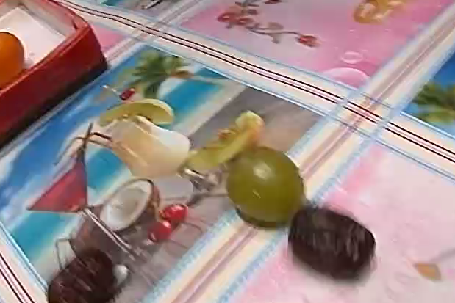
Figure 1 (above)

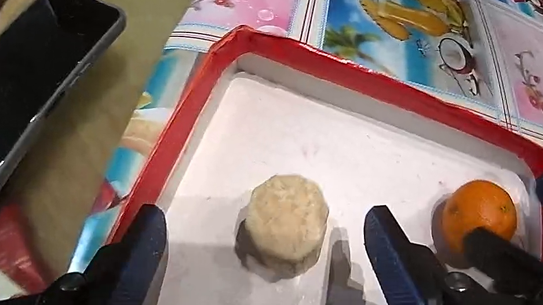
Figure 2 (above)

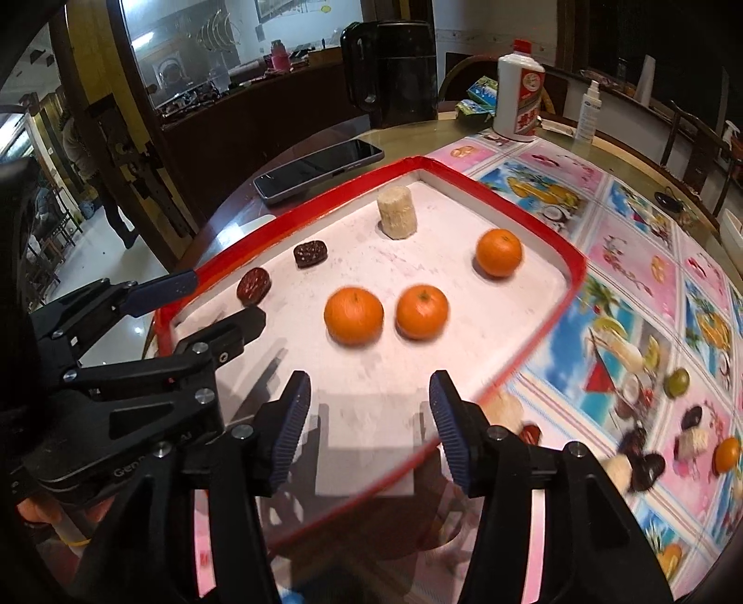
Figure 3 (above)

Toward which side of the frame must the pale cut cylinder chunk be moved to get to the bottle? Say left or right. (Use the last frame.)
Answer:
Right.
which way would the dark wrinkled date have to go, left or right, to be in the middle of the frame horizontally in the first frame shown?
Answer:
Left.
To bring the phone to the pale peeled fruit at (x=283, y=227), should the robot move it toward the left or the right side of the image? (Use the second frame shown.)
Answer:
Right.
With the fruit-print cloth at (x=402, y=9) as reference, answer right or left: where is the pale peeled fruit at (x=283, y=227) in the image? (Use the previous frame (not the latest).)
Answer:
Left.
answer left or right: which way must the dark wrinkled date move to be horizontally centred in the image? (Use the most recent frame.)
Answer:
Right.
